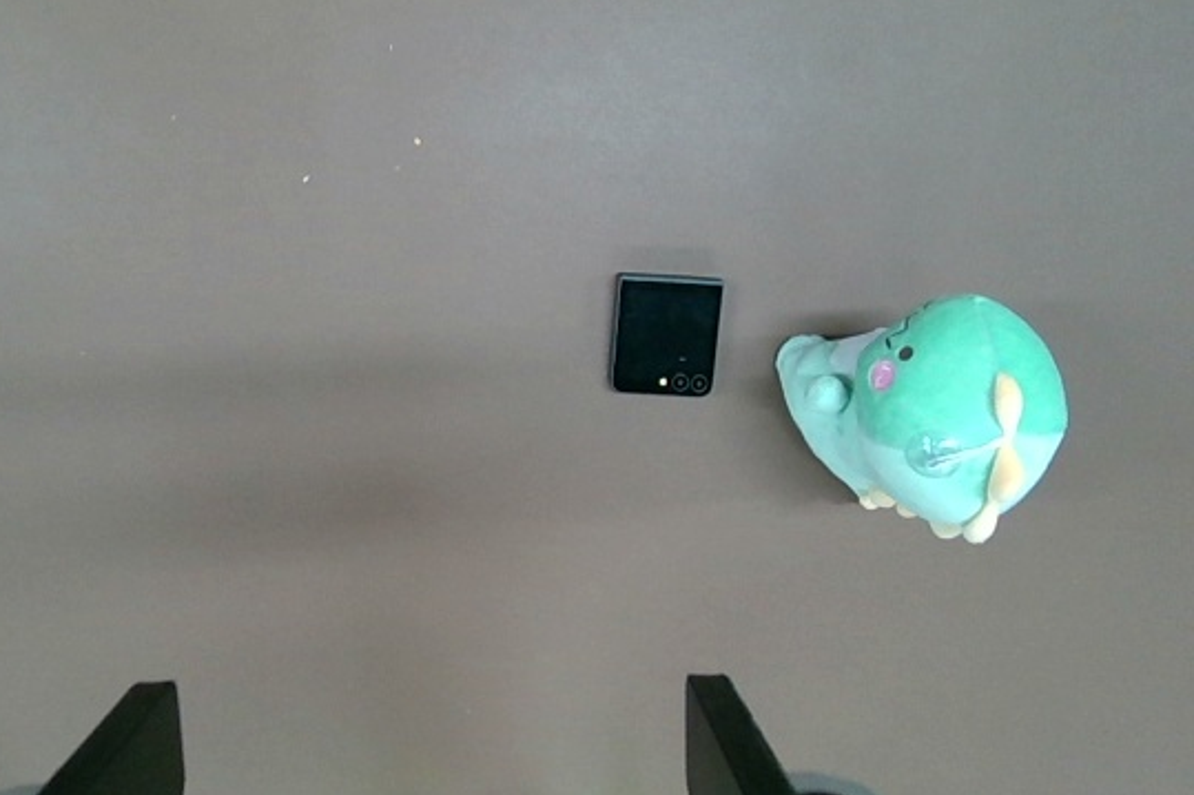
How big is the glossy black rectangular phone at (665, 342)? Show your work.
Physical span ≈ 8.3 cm
Edge pixels: (662, 392), (671, 275)
Span in pixels = sqrt((671 - 662)^2 + (392 - 275)^2) = 117 px
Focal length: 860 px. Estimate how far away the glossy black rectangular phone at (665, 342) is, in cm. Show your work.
Distance from the camera = focal length * physical span / span in pixels = 860 * 8.3 / 117 = 61.0 cm
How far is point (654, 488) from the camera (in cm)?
63.2
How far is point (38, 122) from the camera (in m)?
0.59
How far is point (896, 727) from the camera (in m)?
0.67
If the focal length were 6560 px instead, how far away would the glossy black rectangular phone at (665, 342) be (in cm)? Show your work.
Distance from the camera = focal length * physical span / span in pixels = 6560 * 8.3 / 117 = 465.4 cm
